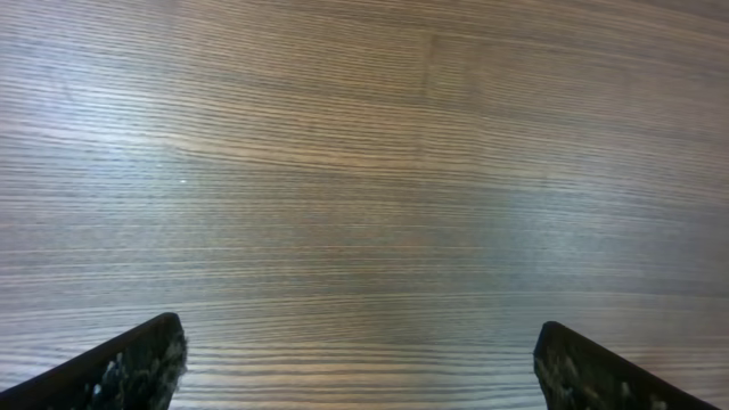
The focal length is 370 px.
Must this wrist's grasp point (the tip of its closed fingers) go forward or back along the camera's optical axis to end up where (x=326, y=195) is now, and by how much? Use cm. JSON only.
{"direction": "forward", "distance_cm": 15.4}

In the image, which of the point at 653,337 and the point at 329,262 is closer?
the point at 329,262

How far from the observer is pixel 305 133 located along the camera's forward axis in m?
0.243

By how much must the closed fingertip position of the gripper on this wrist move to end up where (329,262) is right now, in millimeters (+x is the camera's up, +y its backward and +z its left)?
(-5, -158, 23)

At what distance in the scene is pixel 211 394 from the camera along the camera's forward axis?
9.59 inches

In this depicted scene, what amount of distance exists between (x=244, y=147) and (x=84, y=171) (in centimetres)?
9.3

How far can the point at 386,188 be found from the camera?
0.257 metres

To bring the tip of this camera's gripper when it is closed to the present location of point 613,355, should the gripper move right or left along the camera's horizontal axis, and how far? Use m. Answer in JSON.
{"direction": "right", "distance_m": 0.050}

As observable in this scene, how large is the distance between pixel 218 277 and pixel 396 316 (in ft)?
0.412

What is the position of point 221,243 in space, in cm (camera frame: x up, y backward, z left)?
(-2.4, -23.7, 9.3)

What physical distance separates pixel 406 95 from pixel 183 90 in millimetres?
143

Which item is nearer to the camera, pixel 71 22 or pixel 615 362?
pixel 615 362

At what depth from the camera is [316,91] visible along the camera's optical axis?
242mm

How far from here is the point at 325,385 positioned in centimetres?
25.9

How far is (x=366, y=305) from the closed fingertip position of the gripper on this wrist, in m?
0.170

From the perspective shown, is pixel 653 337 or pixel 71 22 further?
pixel 653 337

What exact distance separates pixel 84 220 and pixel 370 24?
217mm

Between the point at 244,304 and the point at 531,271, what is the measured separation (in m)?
0.214

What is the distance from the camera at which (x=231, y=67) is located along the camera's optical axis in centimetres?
23.1

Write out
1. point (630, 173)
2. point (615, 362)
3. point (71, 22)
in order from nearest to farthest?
1. point (615, 362)
2. point (71, 22)
3. point (630, 173)

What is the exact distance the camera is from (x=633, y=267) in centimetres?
30.7

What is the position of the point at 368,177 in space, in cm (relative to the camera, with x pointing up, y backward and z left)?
(2.0, -25.4, -0.2)

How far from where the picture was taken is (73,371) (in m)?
0.062

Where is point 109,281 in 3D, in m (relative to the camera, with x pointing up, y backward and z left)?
(-0.047, -0.225, 0.157)

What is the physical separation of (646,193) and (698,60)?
0.119 metres

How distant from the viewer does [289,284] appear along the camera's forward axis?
0.815ft

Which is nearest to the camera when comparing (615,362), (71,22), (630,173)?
(615,362)
